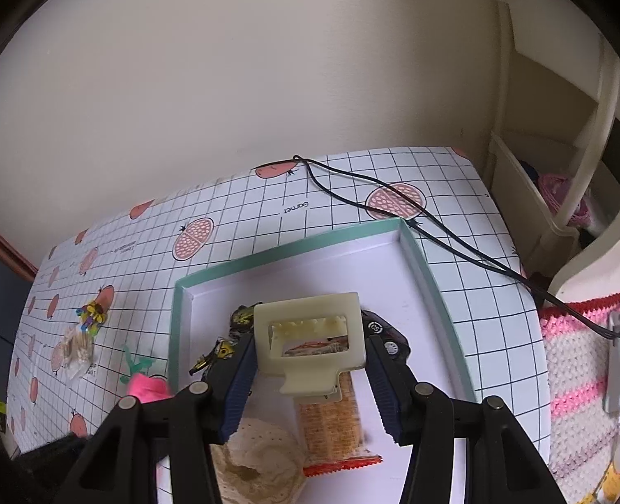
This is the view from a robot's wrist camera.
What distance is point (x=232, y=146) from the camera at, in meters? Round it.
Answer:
Around 0.39 m.
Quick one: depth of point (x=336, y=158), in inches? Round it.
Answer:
Around 13 in.
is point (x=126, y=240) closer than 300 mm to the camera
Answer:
No.
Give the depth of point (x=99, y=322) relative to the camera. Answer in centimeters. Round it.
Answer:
Around 26 cm.
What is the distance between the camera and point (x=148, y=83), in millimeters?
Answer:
Around 279 mm.
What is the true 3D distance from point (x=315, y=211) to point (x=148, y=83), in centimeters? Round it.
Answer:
Around 35 cm.
